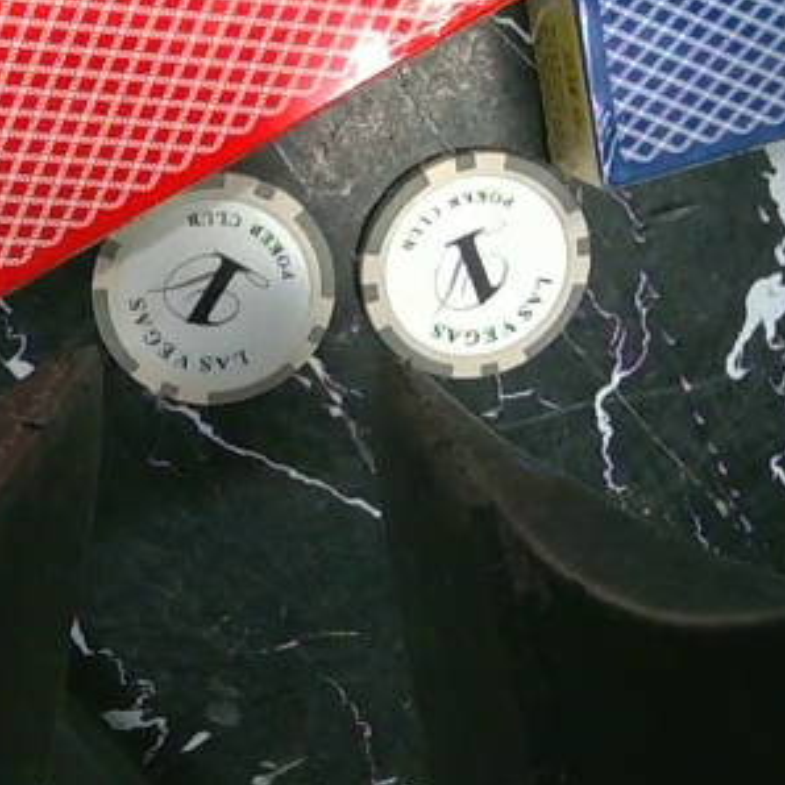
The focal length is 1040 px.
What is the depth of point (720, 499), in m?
0.197
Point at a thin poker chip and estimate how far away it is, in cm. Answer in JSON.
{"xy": [472, 259], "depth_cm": 17.4}
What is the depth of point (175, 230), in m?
0.166
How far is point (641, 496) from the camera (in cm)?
19.5
